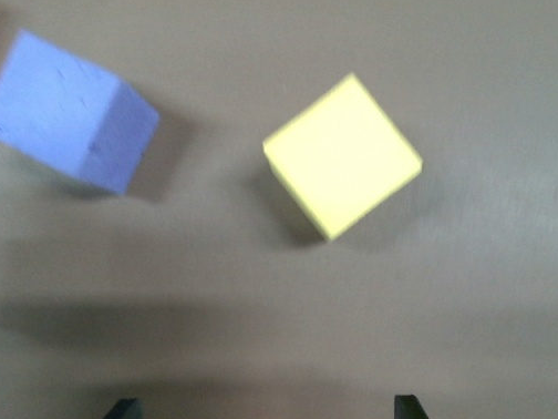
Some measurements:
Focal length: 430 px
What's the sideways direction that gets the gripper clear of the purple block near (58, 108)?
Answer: Right
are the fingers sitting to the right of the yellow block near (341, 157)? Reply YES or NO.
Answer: NO
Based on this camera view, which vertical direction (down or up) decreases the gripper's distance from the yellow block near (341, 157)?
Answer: Up
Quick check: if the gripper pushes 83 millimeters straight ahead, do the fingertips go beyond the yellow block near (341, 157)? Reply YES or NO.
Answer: YES
